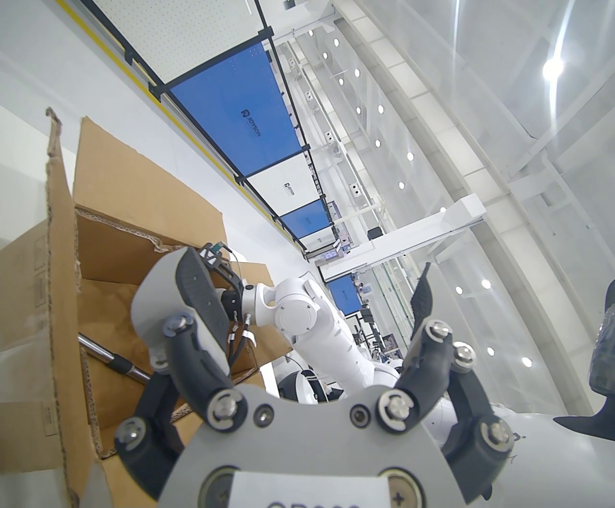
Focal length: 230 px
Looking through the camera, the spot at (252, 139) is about 8.9 feet away.
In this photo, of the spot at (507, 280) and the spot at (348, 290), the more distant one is the spot at (348, 290).
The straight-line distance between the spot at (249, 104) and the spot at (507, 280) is 18.9 feet.
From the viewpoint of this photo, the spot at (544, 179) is 12.3 feet away.
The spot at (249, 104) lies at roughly 7.6 feet from the camera.
